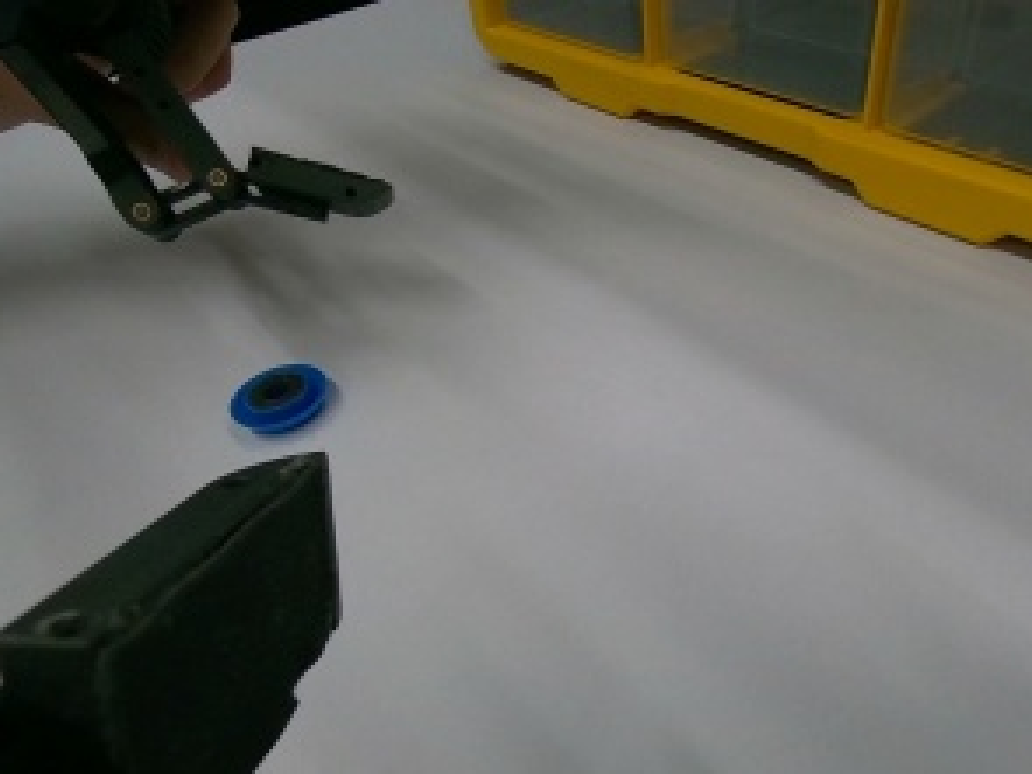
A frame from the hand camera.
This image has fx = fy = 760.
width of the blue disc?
28 millimetres
